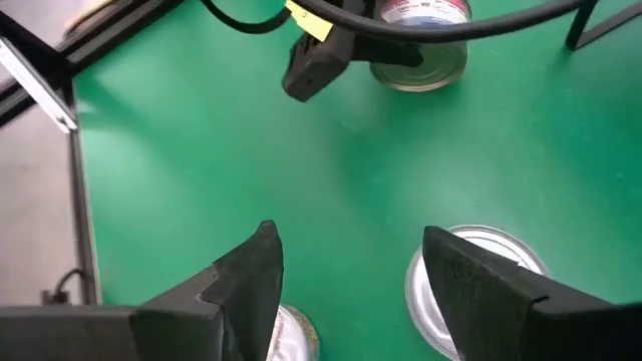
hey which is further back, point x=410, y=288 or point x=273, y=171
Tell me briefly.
The more distant is point x=273, y=171.
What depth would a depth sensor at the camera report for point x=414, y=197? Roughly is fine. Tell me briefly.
About 27 cm from the camera.
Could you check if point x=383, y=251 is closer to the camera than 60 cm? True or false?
true
